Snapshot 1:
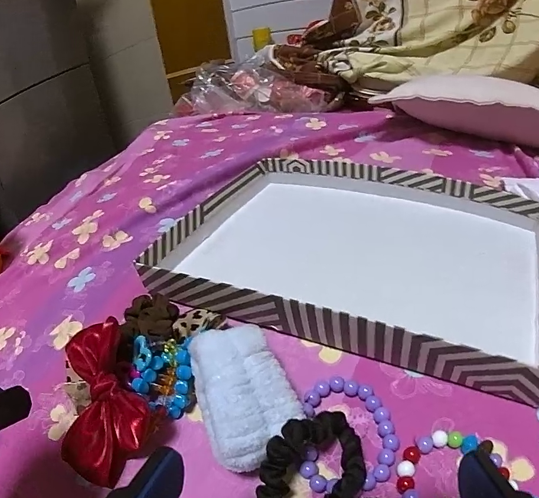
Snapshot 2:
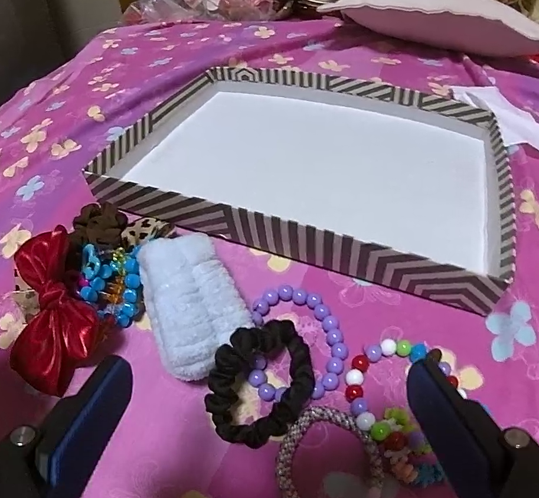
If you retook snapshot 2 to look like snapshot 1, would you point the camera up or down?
up
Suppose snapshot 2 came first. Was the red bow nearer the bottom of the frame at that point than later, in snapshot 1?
no
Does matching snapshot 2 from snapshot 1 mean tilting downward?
yes
